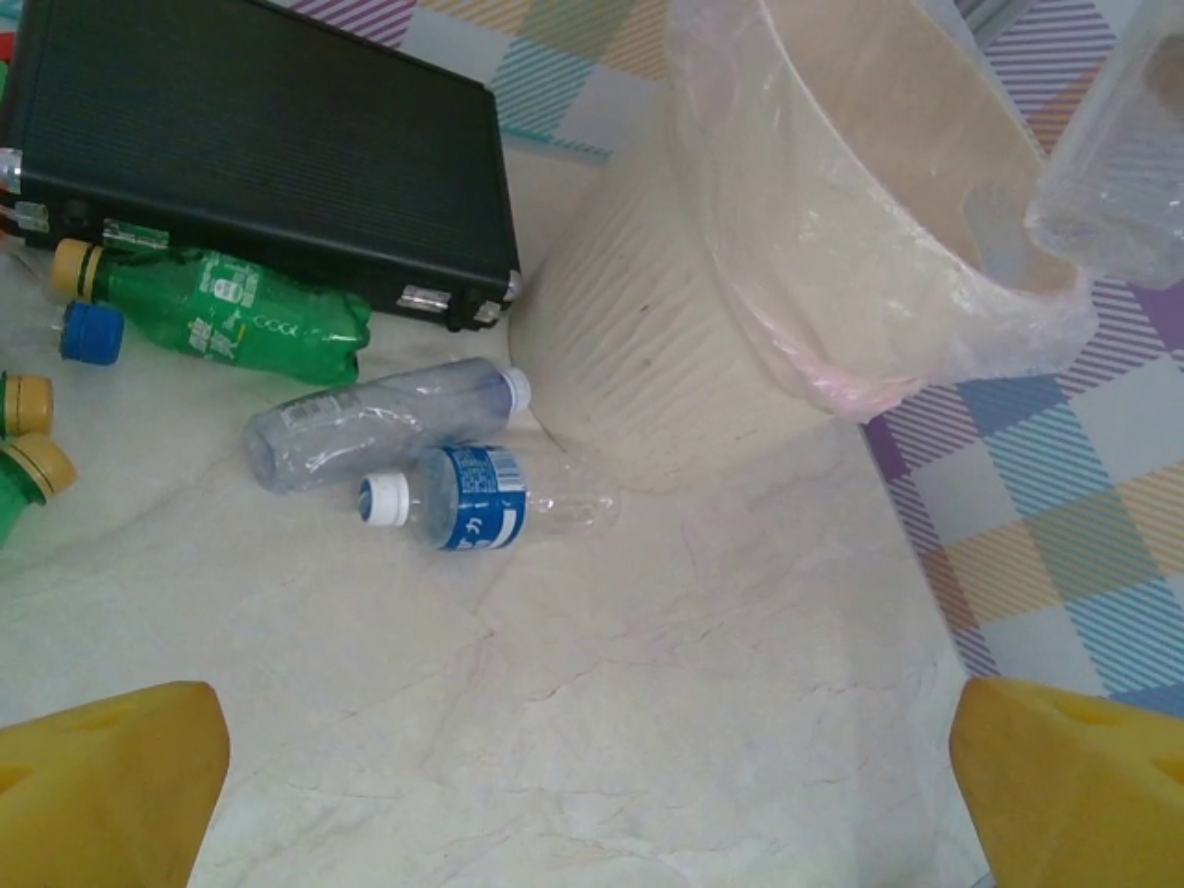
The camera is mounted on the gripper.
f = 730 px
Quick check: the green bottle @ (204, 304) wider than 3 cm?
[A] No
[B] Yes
B
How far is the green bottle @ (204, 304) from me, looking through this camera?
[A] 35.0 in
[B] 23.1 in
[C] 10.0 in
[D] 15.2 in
D
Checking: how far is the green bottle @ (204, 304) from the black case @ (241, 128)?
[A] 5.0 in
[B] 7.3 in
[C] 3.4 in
A
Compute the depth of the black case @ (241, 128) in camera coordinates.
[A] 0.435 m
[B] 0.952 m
A
